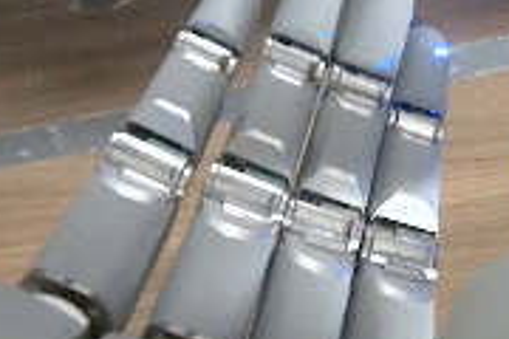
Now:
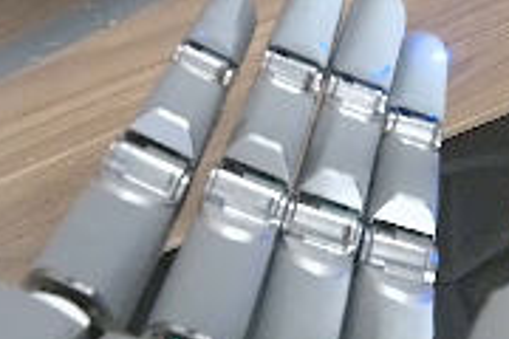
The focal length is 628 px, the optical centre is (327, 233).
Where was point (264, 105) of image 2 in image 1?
moved
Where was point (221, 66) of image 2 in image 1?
moved
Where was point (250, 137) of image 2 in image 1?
moved
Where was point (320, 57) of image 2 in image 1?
moved
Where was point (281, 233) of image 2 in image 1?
moved
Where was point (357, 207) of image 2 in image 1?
moved
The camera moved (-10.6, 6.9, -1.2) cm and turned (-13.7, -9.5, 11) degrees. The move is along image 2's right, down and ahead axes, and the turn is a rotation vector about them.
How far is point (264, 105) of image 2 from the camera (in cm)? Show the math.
In image 1: it moved, so can't triangulate
Depth ≈ 11.8 cm
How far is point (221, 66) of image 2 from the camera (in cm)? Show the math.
In image 1: it moved, so can't triangulate
Depth ≈ 12.7 cm
